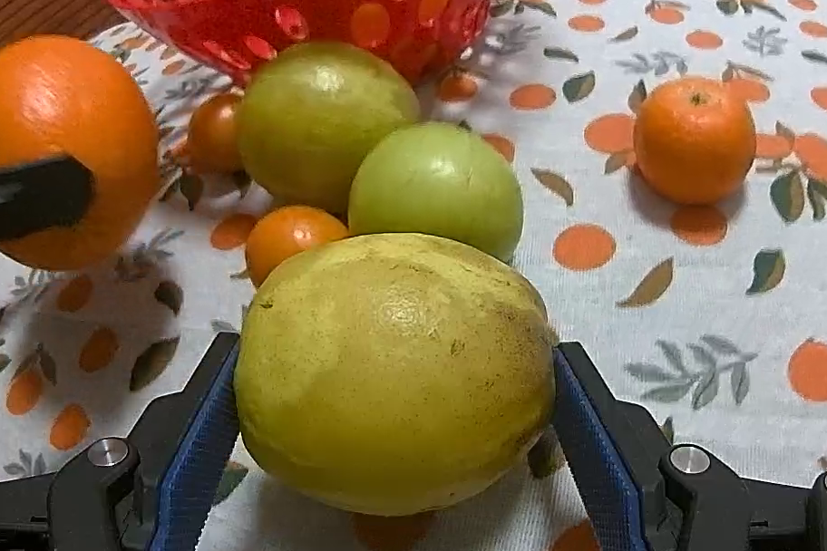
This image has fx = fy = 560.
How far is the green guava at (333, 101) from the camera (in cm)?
19.3
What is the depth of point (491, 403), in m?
0.090
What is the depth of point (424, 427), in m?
0.086
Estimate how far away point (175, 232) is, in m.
0.232
